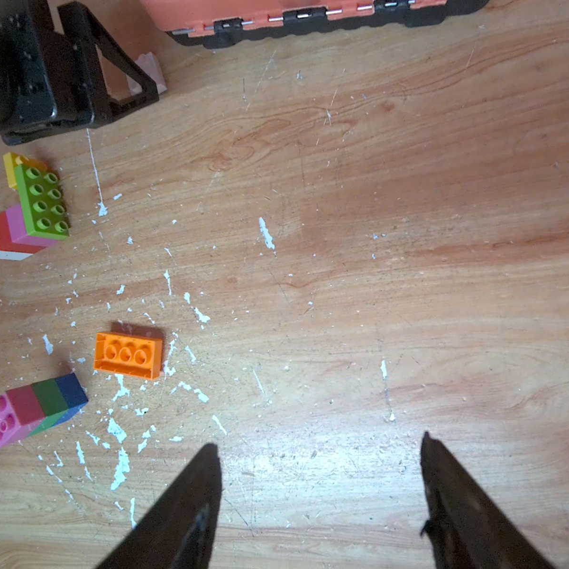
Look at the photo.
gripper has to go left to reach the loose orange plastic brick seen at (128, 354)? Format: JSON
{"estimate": true}

